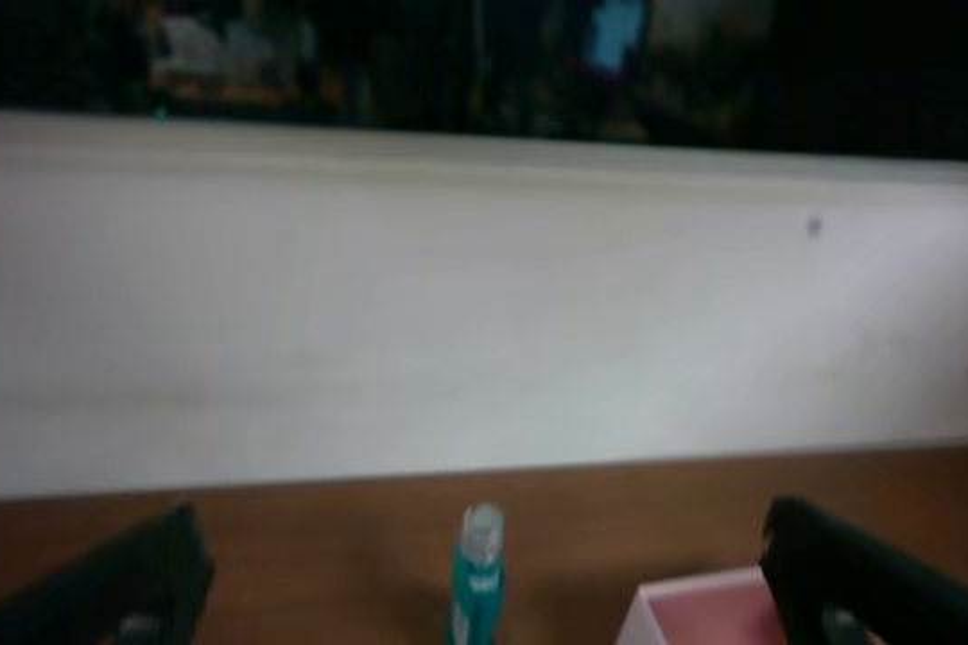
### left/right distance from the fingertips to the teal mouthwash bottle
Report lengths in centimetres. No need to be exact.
left by 1

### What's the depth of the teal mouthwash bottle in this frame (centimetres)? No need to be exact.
43

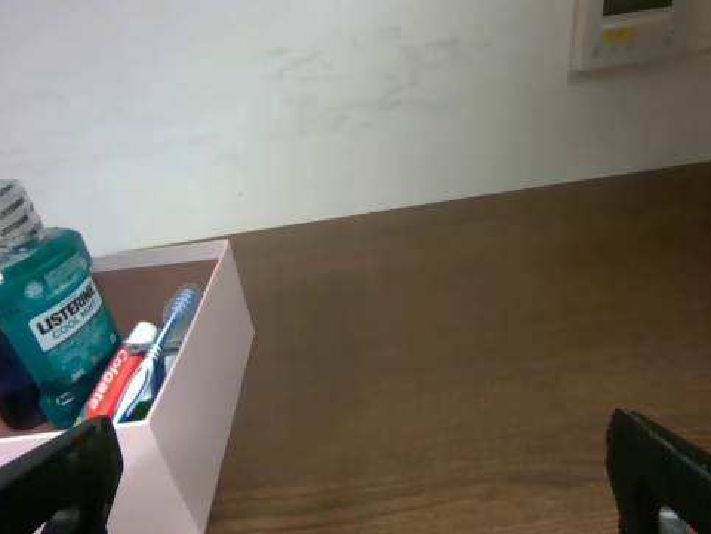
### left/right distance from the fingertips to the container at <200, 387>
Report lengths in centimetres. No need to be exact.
left by 9

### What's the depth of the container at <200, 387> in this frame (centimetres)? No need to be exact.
29

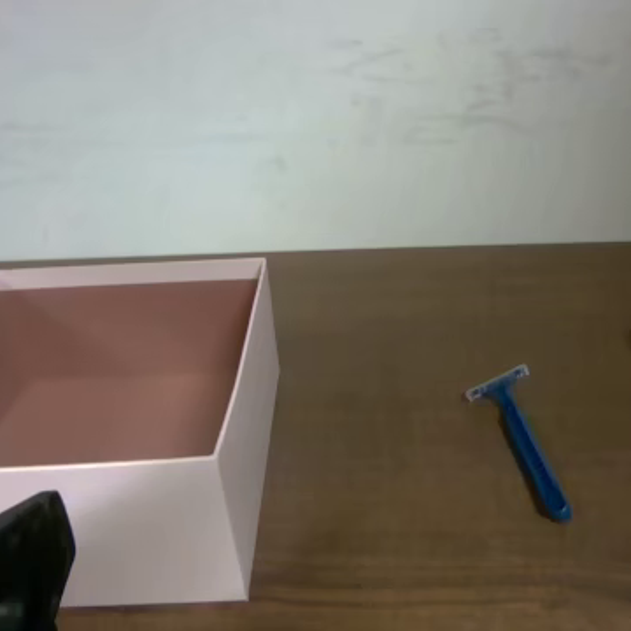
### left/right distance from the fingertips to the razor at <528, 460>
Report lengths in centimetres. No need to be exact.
right by 10

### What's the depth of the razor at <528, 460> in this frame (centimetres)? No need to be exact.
33

